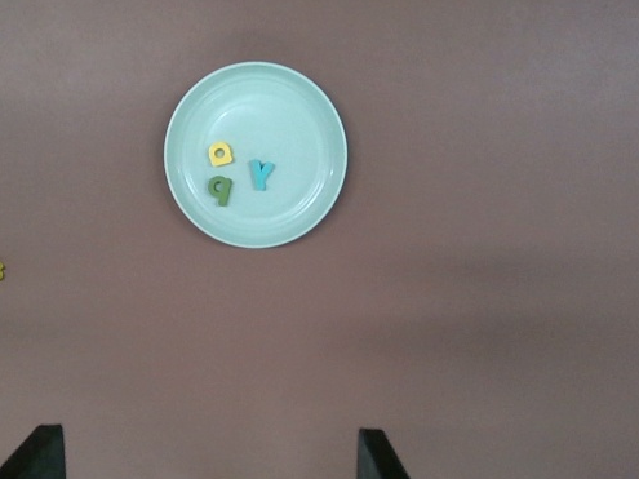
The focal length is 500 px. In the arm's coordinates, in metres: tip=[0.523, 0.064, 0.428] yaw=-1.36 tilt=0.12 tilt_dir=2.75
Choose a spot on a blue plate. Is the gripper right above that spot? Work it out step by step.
Blue plate: at (261, 107)
Where the gripper would land: (260, 230)
Gap right in the image ~ 0.002 m
Gap up in the image ~ 0.137 m
Image right, in the arm's axes = (cos(yaw), sin(yaw)) = (cos(-1.36), sin(-1.36)) = (0.209, -0.978)
Image up, in the arm's axes = (-sin(yaw), cos(yaw)) = (0.978, 0.209)
Move = gap right * image right + gap up * image up = 0.002 * (0.209, -0.978) + 0.137 * (0.978, 0.209) = (0.134, 0.027) m
Target = tip + move = (0.523, 0.064) + (0.134, 0.027) = (0.657, 0.091) m
Length of the move = sqrt(0.134**2 + 0.027**2) = 0.137 m
Lined up (within 0.02 m)? 0.137 >= 0.02, so no
